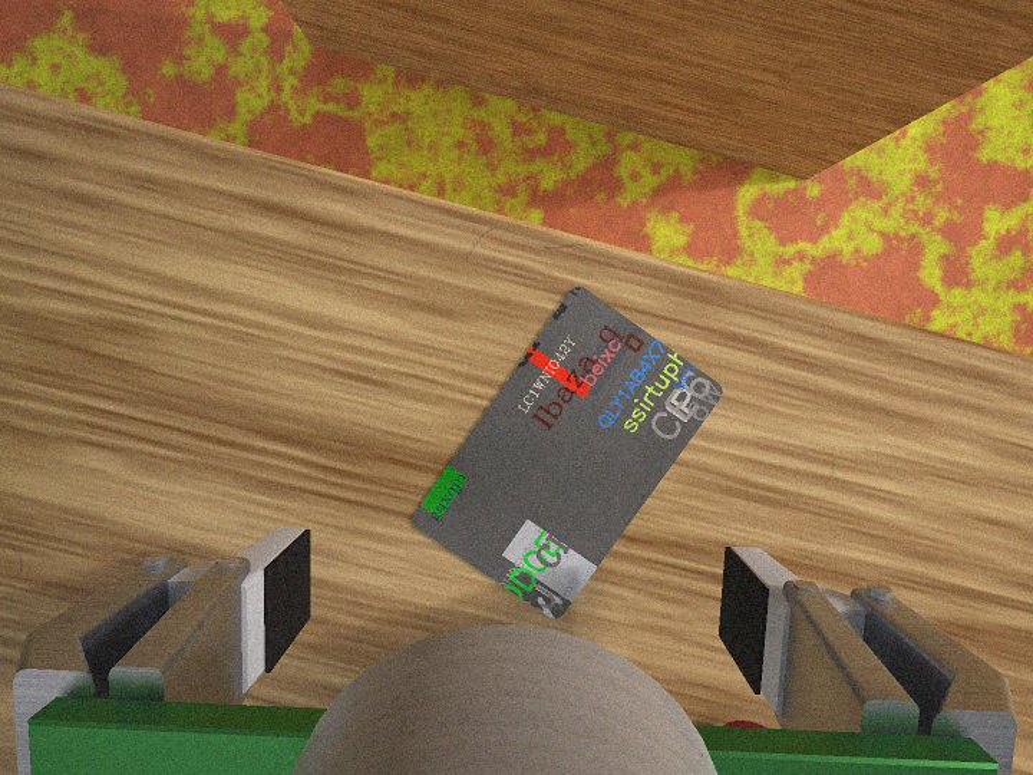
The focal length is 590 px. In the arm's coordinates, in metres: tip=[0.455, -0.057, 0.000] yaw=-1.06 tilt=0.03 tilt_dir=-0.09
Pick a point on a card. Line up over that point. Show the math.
Card: pixel (567, 452)
Going straight down, the gripper lands at: (515, 548)
Error right in the image ~ 0.014 m
Error up in the image ~ 0.030 m
Image right, in the arm's axes = (cos(yaw), sin(yaw)) = (cos(-1.06), sin(-1.06)) = (0.489, -0.872)
Image up, in the arm's axes = (-sin(yaw), cos(yaw)) = (0.872, 0.489)
Move = error right * image right + error up * image up = 0.014 * (0.489, -0.872) + 0.030 * (0.872, 0.489) = (0.033, 0.002) m
Goal = tip + move = (0.455, -0.057) + (0.033, 0.002) = (0.488, -0.055) m
Distance to move = sqrt(0.033**2 + 0.002**2) = 0.033 m
Already lined up (within 0.02 m)? 0.033 >= 0.02, so no
